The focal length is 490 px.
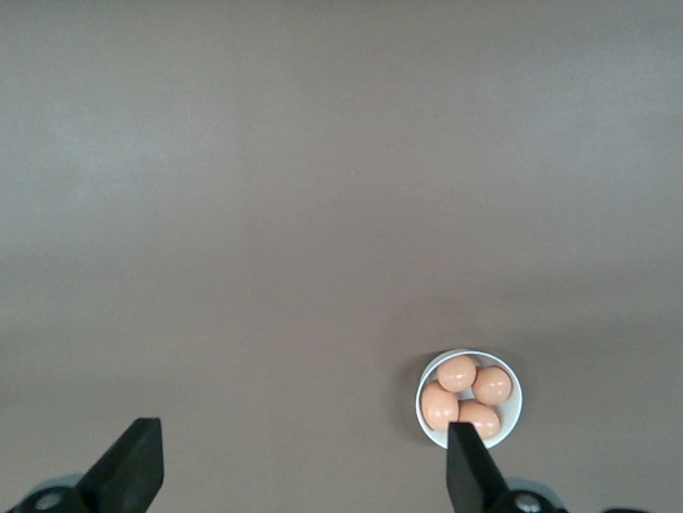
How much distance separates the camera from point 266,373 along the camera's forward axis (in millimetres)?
584

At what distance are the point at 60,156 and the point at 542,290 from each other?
0.580m

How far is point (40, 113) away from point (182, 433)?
1.341 feet

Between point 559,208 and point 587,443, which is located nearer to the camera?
point 559,208

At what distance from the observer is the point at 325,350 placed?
0.581m

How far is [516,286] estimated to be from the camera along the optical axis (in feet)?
1.879

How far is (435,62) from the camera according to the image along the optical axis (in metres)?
0.540

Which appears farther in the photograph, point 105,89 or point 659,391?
point 659,391

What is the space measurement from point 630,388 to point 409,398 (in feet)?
0.894

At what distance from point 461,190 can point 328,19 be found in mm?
241

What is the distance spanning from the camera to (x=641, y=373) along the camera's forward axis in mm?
587

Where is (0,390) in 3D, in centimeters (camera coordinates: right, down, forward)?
(-41.5, 16.3, 58.5)

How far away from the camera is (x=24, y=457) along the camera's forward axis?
59.6 centimetres

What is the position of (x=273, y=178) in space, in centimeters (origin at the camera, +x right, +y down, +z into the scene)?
(-7.7, -8.9, 55.5)

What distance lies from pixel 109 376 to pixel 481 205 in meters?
0.489

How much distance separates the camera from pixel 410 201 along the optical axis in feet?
1.835

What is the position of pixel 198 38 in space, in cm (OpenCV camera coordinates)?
(-15.9, -24.2, 53.5)

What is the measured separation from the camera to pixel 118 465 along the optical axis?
12.1 cm

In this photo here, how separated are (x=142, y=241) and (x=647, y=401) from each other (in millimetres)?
640

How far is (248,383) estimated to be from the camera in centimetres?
58.6
